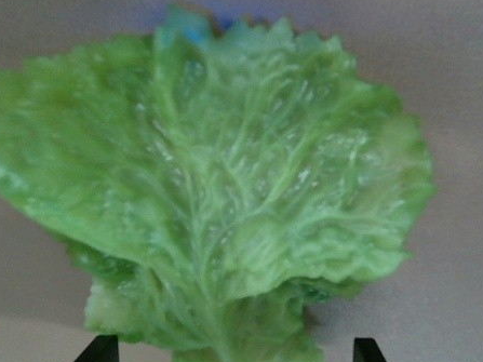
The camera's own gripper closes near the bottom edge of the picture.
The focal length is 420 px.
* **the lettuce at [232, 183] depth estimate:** 11 cm
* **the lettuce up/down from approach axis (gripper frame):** up by 7 cm
